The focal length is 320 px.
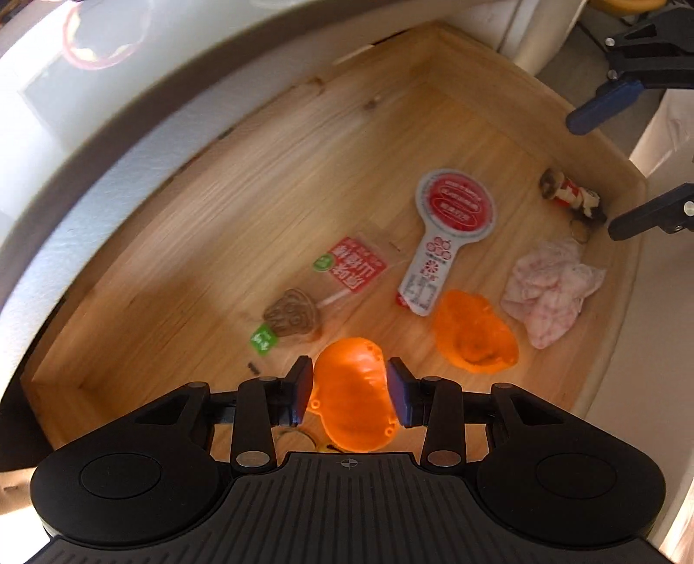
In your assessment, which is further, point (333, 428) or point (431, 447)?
point (333, 428)

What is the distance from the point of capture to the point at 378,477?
0.054m

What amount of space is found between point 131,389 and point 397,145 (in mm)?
263

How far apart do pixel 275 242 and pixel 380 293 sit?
2.97 inches

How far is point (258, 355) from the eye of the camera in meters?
0.190

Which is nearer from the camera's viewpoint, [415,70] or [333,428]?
[333,428]

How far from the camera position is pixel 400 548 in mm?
37

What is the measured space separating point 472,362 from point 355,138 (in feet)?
0.594

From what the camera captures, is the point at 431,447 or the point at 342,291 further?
the point at 342,291

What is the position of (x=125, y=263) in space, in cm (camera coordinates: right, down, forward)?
(-12.5, -1.4, 15.2)

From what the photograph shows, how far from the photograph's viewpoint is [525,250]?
0.718 ft

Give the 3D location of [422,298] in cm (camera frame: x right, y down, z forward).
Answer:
(4.5, 0.6, 19.8)

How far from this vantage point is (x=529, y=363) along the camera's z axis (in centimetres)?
19.9

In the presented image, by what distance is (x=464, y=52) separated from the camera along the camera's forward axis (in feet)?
0.730

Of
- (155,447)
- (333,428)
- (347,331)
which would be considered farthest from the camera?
(347,331)

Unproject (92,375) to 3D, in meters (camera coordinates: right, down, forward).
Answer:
(-0.175, 0.060, 0.167)

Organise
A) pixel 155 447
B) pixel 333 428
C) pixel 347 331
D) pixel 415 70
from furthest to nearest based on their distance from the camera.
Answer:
pixel 415 70
pixel 347 331
pixel 333 428
pixel 155 447

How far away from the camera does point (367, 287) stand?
0.204 meters

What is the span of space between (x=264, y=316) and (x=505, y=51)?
296mm

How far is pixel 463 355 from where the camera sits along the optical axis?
0.575 ft

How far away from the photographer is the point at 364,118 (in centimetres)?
24.0

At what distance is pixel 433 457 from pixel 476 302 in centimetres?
14.5

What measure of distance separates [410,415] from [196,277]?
16.3 cm
